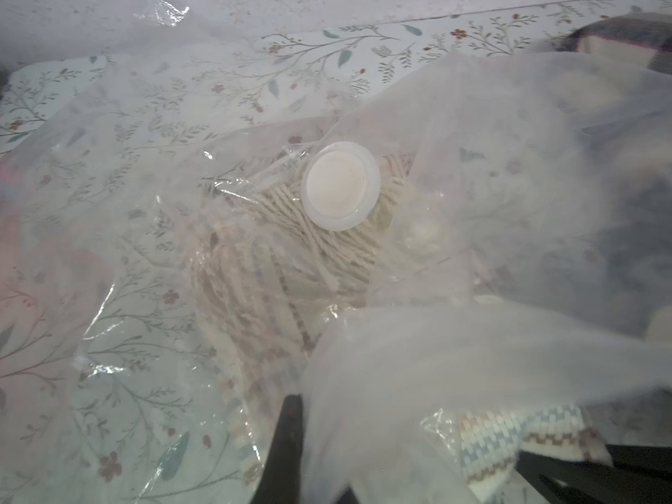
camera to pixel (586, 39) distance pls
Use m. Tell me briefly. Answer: From the lens, pixel (586, 39) is about 0.284 m away.
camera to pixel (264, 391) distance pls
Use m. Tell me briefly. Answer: From the lens, pixel (264, 391) is about 0.215 m away.
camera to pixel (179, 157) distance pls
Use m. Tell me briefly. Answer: From the lens, pixel (179, 157) is about 0.298 m away.
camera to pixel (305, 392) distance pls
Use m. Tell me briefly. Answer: From the lens, pixel (305, 392) is about 0.093 m away.
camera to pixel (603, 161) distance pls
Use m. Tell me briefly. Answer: From the lens, pixel (603, 161) is about 0.270 m away.
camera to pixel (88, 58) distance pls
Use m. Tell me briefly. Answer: From the lens, pixel (88, 58) is about 0.358 m away.
